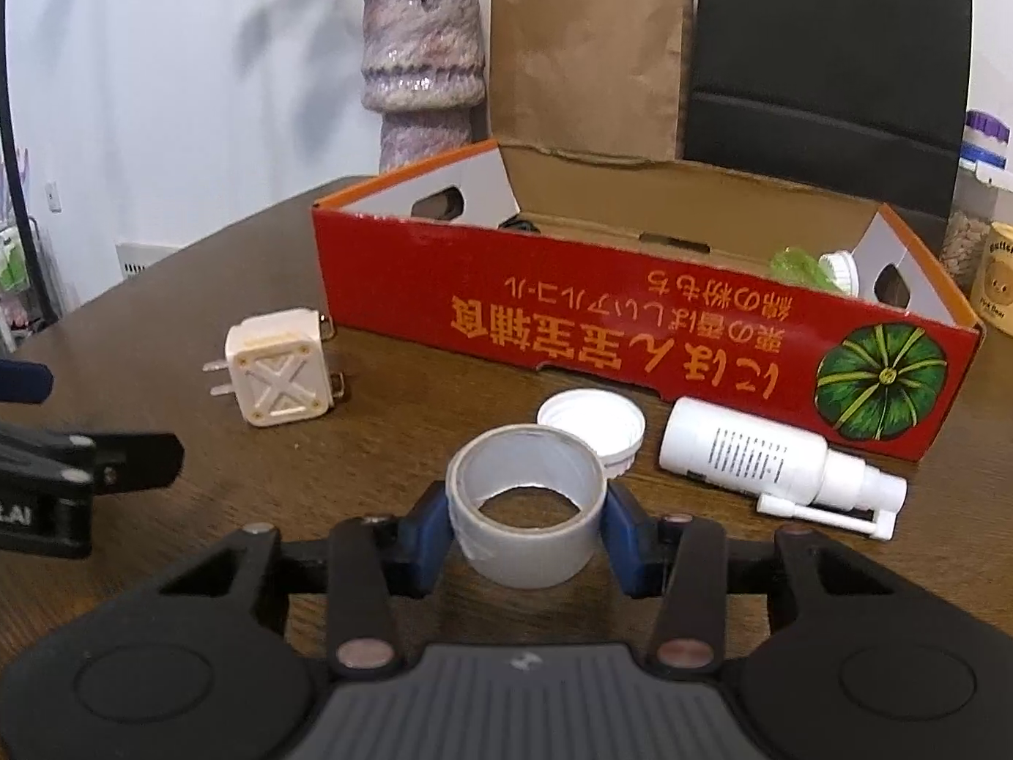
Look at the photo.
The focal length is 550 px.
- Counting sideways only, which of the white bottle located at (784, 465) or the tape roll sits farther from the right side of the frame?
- the tape roll
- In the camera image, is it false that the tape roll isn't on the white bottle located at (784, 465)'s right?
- no
